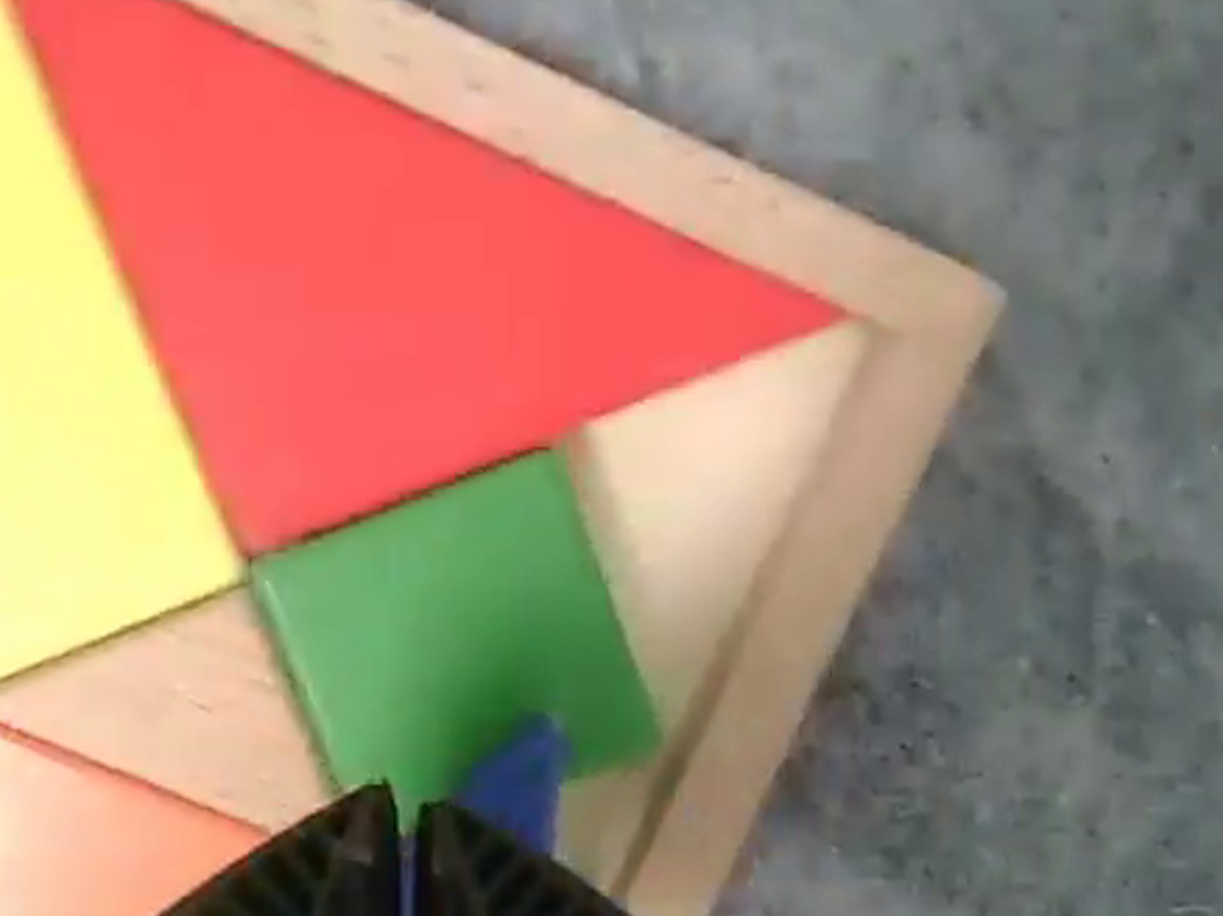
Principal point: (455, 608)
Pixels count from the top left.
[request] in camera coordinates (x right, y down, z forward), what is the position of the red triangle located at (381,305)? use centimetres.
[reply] -0.8, -3.3, 13.7
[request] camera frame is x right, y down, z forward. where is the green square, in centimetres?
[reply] -0.1, 0.0, 14.0
